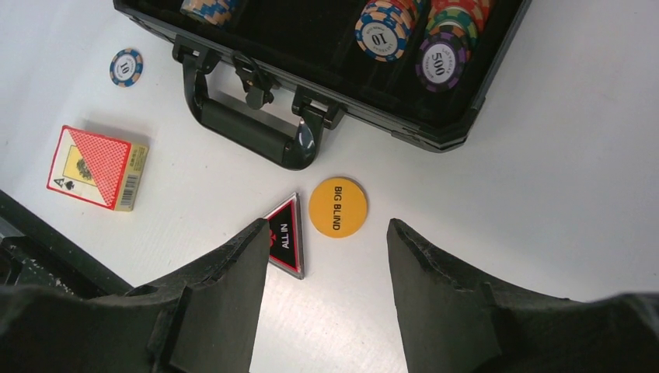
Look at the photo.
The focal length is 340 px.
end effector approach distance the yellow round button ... 3.0 in.
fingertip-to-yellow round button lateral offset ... Right 0.2 in.
